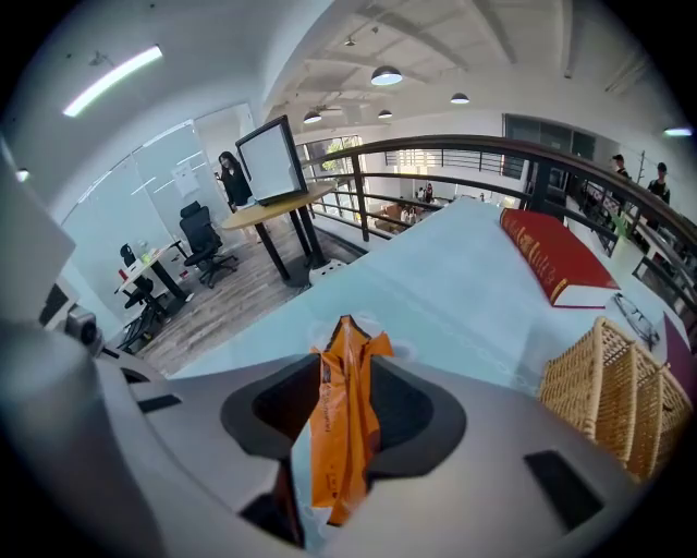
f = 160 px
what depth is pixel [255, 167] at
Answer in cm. It's about 83.5 centimeters away.
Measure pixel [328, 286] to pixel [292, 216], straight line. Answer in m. Straight line: 1.476 meters.
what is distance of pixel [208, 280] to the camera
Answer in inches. The depth is 73.7 inches.
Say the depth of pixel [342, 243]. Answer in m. I'd say 1.906 meters.
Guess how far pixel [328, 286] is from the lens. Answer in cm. 28.8 centimeters from the camera.
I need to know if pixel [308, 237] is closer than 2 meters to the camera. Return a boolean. True
